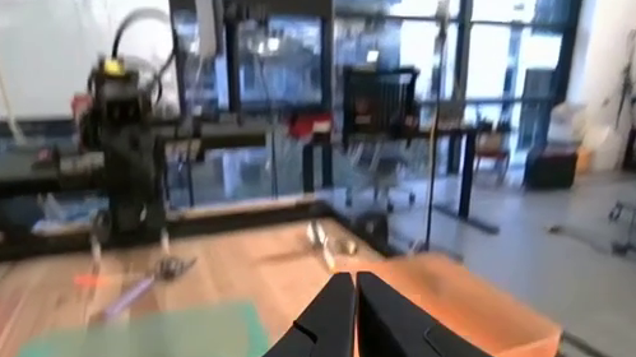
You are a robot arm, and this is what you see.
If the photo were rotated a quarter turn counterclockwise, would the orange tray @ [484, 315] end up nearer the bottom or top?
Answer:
Top
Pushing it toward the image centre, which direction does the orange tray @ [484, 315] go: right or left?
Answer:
Left
